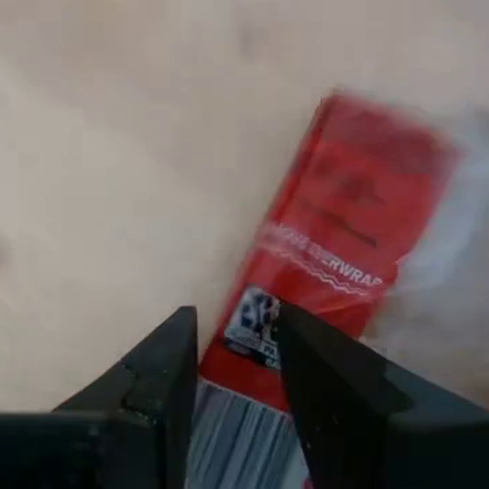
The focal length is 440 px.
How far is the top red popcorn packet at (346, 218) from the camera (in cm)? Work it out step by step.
Actual size ≈ 8.3 cm
Edge pixels: (258, 401), (398, 113)
Size in pixels = √((398 − 258)² + (401 − 113)²) = 320 px
Depth = focal length × actual size / size in pixels = 440 × 8.3 / 320 = 11.4 cm
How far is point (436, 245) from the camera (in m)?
0.124
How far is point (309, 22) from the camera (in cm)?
14.4
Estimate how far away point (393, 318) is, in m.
0.120
